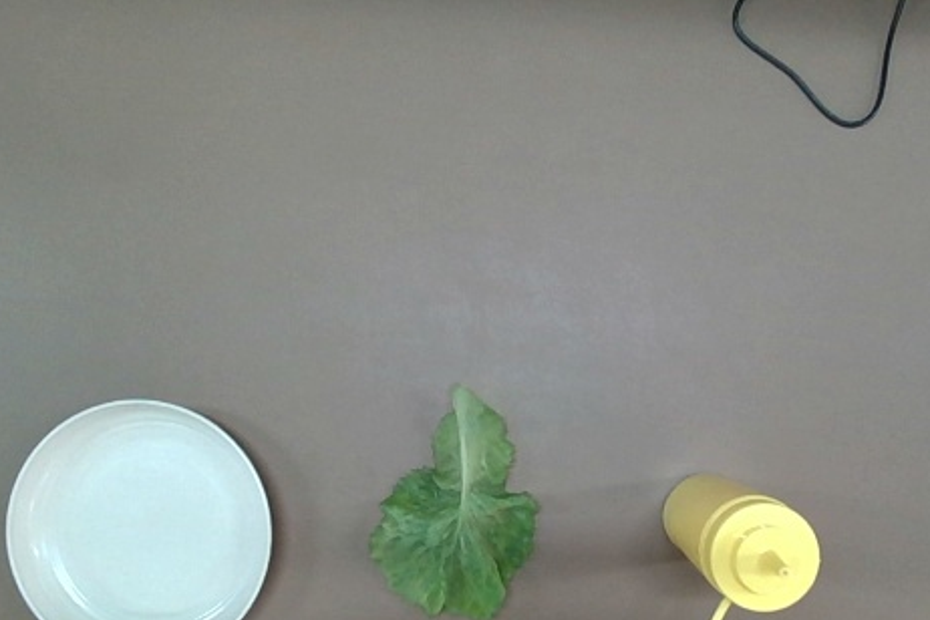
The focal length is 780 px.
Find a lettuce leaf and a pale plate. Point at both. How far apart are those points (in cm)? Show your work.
Lettuce leaf: pixel (451, 540), depth ≈ 58.0 cm
Pale plate: pixel (137, 514), depth ≈ 59.2 cm
Offset in the image plane ≈ 24.2 cm
Depth offset = 59.2 - 58.0 = 1.2 cm
Straight-line distance = √(offset in the image plane² + depth offset²) = √(24.2² + 1.2²) = 24.2 cm
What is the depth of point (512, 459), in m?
0.594
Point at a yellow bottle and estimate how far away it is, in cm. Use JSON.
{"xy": [755, 550], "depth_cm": 42.4}
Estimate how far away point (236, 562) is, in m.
0.589
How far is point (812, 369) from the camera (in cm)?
59.3
